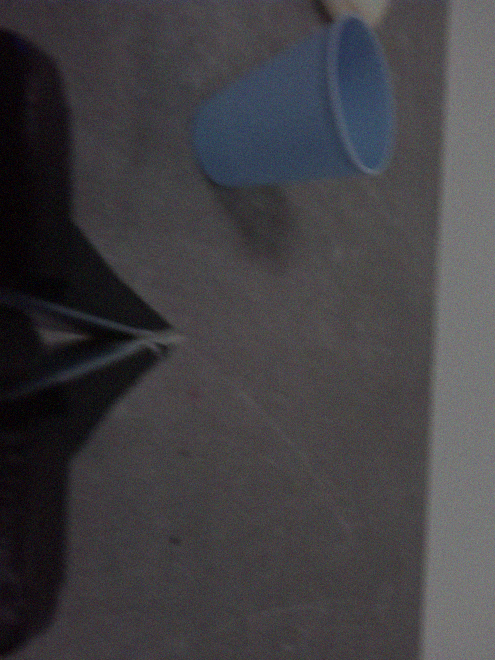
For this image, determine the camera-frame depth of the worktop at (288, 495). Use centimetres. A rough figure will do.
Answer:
About 38 cm.
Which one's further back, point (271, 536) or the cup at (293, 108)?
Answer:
Point (271, 536).
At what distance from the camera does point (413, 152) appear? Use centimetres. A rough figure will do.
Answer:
About 62 cm.
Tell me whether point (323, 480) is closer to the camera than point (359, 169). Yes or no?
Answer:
No.
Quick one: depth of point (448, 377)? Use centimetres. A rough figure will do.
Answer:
About 68 cm.
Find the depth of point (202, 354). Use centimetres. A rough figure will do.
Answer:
About 30 cm.
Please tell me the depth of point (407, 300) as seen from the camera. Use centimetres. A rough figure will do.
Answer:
About 61 cm.
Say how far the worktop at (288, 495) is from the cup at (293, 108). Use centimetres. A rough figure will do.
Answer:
About 28 cm.
